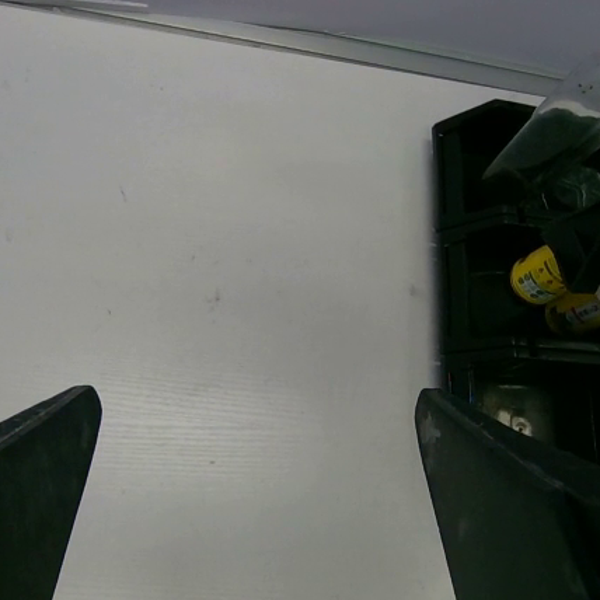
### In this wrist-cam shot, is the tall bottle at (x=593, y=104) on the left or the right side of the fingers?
right

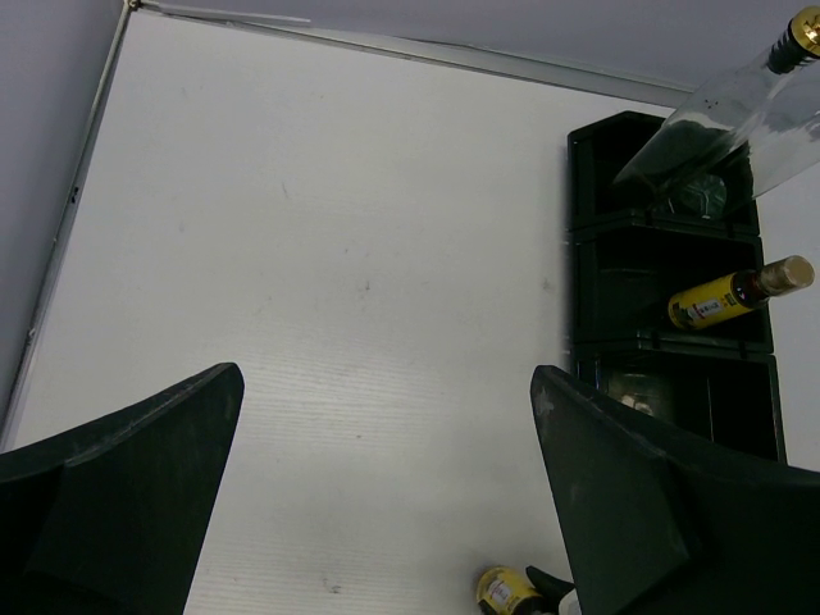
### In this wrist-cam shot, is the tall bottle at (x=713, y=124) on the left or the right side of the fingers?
right

